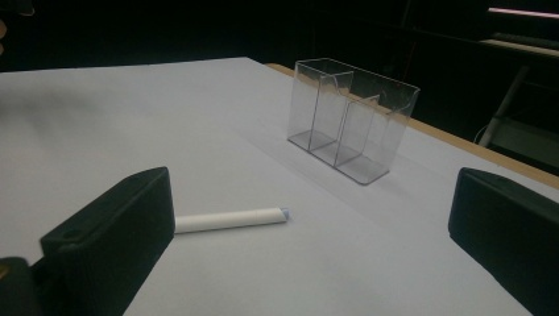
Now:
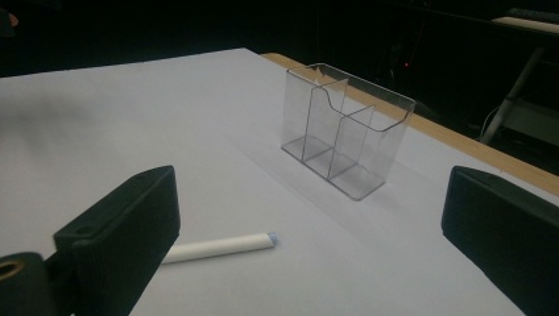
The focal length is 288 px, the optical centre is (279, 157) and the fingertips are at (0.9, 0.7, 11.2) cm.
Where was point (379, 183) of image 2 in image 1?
[384, 171]
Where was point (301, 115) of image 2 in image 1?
[308, 107]
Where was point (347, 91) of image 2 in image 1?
[352, 83]
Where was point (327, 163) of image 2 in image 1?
[333, 153]
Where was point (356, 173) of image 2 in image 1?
[361, 162]
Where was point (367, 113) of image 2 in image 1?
[372, 101]
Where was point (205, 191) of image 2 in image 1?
[214, 174]
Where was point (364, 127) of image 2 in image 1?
[372, 110]
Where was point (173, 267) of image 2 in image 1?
[186, 237]
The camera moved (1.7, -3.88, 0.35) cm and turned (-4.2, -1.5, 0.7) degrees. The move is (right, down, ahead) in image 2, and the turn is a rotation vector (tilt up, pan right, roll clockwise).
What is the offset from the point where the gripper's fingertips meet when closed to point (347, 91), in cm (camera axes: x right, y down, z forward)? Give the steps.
In image 1: (352, 83)
Lens distortion: small
Corrected for the turn = (352, 83) rotated by (4.2, 1.5, -0.7) degrees = (361, 58)
Disparity in y = 58 - 91 = -33 px
Pixels from centre = 58 - 157 = -99 px
Depth = (focal length * move down - pixels from centre * move ahead) / disparity = (288 * (-3.88) - (-99) * 0.35) / (-33) = (-1117.44 - (-34.65)) / (-33) = -1082.79 / (-33) = 32.8 cm
Right of the camera = (x - centre x) * depth / focal length = (347 - 279) * 32.8 / 288 = 7.7 cm
Down from the camera = (y - centre y) * depth / focal length = (91 - 157) * 32.8 / 288 = -7.5 cm
From the fingertips = (right, down, depth) - fingertips = (7.7, -7.5, 32.8) - (0.9, 0.7, 11.2) = (6.8, -8.2, 21.6) cm
If I closed now, would that point be between the fingertips? no
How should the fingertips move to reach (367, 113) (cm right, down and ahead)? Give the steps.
In image 1: (372, 101)
Lens distortion: small
Corrected for the turn = (372, 101) rotated by (4.2, 1.5, -0.7) degrees = (381, 77)
Disparity in y = 77 - 113 = -36 px
Pixels from centre = 77 - 157 = -80 px
Depth = (focal length * move down - pixels from centre * move ahead) / disparity = (288 * (-3.88) - (-80) * 0.35) / (-36) = (-1117.44 - (-28)) / (-36) = -1089.44 / (-36) = 30.3 cm
Right of the camera = (x - centre x) * depth / focal length = (367 - 279) * 30.3 / 288 = 9.3 cm
Down from the camera = (y - centre y) * depth / focal length = (113 - 157) * 30.3 / 288 = -4.6 cm
From the fingertips = (right, down, depth) - fingertips = (9.3, -4.6, 30.3) - (0.9, 0.7, 11.2) = (8.4, -5.3, 19.1) cm
If I closed now, would that point be between the fingertips? no
